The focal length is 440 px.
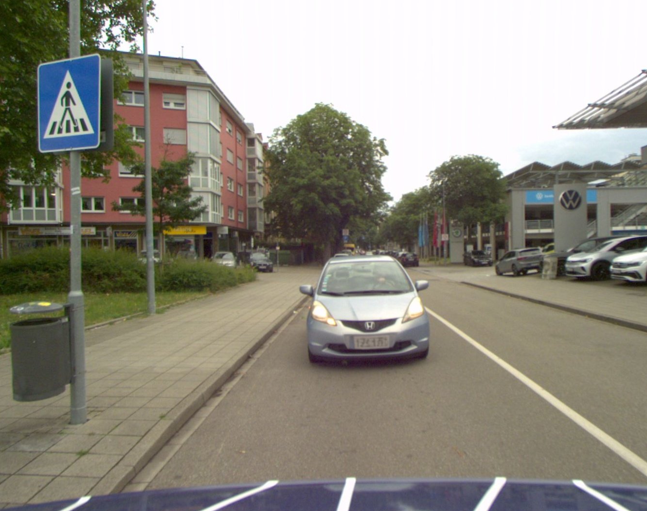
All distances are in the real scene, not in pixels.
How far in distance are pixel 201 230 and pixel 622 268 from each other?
30.8m

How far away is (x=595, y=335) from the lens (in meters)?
8.30

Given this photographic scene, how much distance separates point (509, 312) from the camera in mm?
11842

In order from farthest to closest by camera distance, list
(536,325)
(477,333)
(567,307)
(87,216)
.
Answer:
1. (87,216)
2. (567,307)
3. (536,325)
4. (477,333)

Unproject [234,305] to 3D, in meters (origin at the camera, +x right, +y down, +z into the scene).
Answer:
(-2.71, 1.54, 14.00)

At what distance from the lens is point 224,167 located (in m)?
42.8

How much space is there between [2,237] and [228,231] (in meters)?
16.3

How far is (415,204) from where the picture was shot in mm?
72760

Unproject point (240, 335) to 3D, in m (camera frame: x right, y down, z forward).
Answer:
(-1.61, 1.58, 8.86)

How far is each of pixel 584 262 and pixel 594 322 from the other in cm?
874

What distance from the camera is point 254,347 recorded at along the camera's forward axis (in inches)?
305

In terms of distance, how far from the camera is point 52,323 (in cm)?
1031

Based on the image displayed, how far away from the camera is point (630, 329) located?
8388mm

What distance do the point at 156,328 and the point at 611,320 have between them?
396 inches

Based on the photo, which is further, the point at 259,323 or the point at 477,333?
the point at 259,323

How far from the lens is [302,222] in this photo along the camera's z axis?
4960 cm

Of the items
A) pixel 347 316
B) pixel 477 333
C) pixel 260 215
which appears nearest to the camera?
pixel 347 316

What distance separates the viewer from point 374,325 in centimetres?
569

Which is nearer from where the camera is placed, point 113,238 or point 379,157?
point 113,238

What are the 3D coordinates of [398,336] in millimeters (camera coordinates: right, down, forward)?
(1022, 1078, 5886)

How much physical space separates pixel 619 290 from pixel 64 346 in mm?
16157

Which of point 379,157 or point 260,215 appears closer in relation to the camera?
point 379,157

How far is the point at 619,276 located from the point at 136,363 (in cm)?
1521
